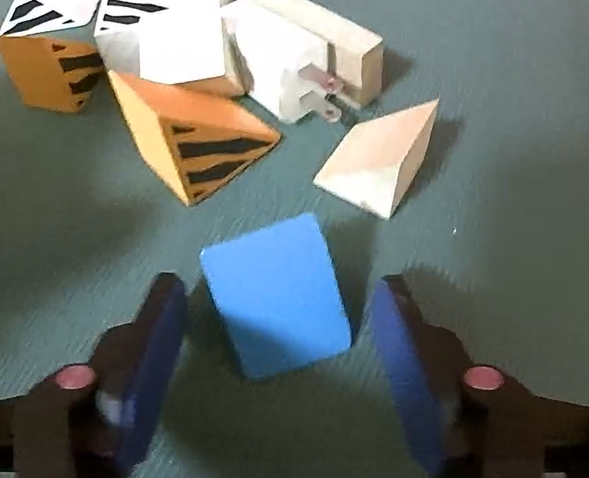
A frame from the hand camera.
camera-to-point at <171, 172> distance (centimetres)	14
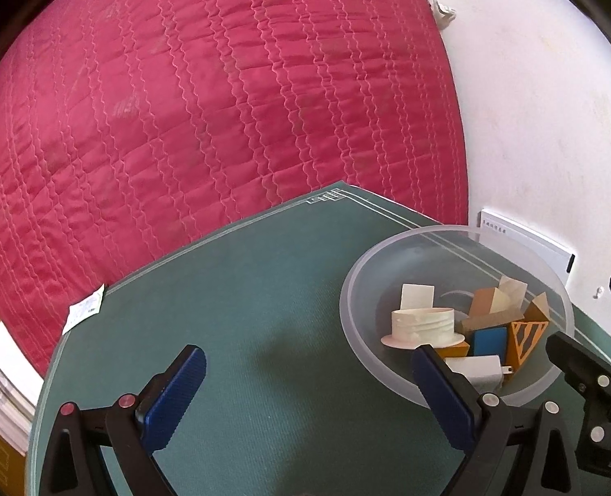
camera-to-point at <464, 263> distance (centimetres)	26
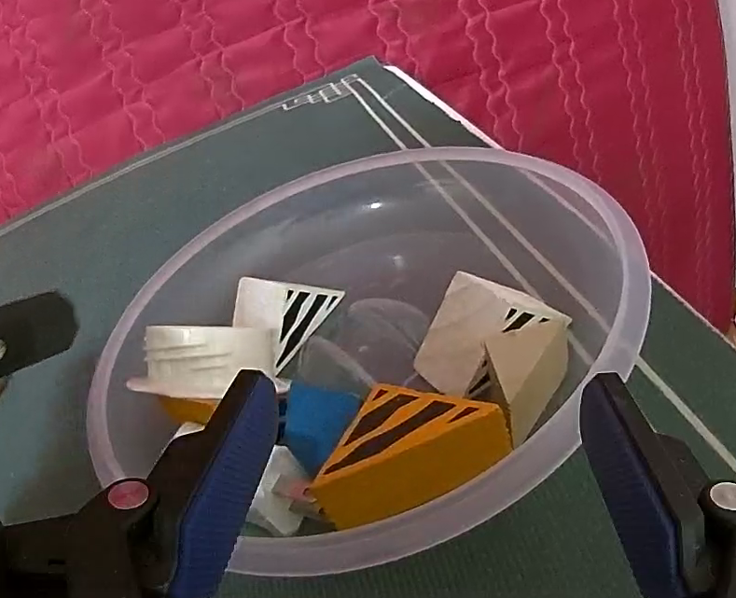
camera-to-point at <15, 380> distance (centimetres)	32
